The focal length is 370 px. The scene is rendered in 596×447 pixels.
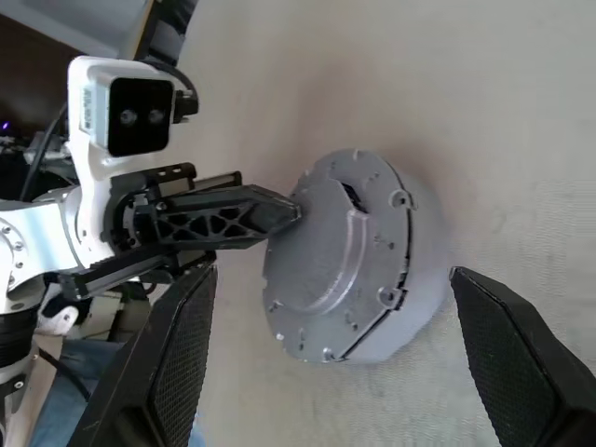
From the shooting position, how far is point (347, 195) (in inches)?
5.40

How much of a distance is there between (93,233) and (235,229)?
74 millimetres

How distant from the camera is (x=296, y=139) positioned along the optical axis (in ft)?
0.814

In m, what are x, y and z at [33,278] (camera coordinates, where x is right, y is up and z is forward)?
(-0.166, -0.037, 0.232)

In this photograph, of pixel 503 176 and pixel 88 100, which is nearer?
pixel 503 176

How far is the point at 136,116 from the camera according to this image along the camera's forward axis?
17.3 cm

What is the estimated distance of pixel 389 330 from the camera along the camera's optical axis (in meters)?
0.121

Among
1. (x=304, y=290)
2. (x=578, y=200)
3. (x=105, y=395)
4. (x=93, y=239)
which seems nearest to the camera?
(x=105, y=395)

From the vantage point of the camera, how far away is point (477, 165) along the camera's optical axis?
0.459 ft

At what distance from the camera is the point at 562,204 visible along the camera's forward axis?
0.380ft

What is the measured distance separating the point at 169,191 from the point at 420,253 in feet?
0.398

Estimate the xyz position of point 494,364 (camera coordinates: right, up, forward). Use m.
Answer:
(0.044, -0.031, 0.079)

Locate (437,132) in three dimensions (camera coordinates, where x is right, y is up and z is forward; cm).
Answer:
(6.2, 3.8, 15.8)

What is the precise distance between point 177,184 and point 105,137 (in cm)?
3.8

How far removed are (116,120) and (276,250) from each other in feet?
0.306

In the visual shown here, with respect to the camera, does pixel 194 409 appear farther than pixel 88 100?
No

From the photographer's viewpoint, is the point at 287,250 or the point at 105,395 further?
the point at 287,250

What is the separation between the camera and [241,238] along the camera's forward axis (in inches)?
6.49

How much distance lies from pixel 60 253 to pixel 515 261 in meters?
0.221

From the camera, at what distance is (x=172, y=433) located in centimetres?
6.7

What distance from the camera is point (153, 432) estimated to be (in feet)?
0.201

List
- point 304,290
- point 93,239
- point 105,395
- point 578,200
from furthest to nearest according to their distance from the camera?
point 93,239, point 304,290, point 578,200, point 105,395

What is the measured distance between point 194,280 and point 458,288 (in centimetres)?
6.9
